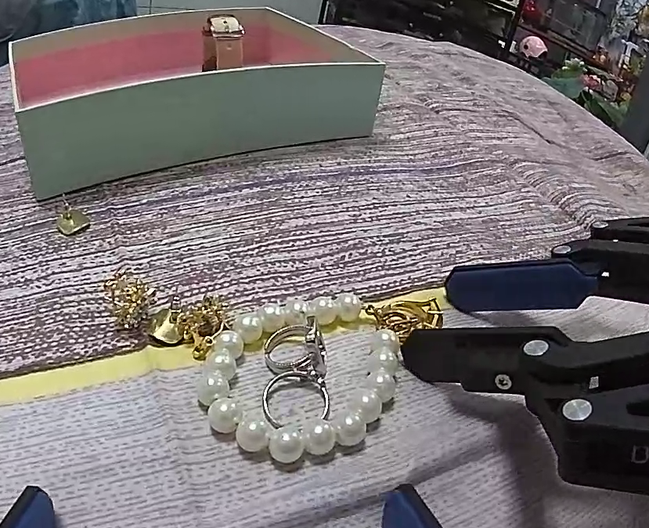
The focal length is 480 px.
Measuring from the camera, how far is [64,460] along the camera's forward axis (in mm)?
106

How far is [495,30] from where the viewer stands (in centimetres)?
84.9

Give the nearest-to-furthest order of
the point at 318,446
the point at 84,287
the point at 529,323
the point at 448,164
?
1. the point at 318,446
2. the point at 84,287
3. the point at 529,323
4. the point at 448,164

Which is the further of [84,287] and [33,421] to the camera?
[84,287]

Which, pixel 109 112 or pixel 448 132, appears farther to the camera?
pixel 448 132

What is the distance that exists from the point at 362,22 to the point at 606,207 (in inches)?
28.37

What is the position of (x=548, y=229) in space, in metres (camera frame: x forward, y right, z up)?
(0.247, 0.124, 0.024)

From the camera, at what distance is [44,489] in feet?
0.319

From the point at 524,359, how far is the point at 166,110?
0.181 m

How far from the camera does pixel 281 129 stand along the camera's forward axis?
0.253 meters

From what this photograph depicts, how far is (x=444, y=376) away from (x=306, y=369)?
43 millimetres

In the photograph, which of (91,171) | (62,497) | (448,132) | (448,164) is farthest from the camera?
(448,132)

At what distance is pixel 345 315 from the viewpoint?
16.4 centimetres

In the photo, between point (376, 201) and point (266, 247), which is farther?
point (376, 201)

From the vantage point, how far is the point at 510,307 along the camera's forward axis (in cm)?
16.9

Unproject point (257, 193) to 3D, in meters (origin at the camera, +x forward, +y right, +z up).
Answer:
(0.221, -0.030, 0.033)

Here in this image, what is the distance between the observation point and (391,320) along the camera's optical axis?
169 millimetres

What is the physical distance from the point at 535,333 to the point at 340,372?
0.061 m

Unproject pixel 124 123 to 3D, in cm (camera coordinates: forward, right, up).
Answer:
(20.1, -8.7, 6.8)

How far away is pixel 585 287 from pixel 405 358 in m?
0.070

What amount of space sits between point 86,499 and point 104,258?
0.332 feet

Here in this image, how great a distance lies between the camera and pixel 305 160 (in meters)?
0.253

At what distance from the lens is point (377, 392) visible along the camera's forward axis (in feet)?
0.460
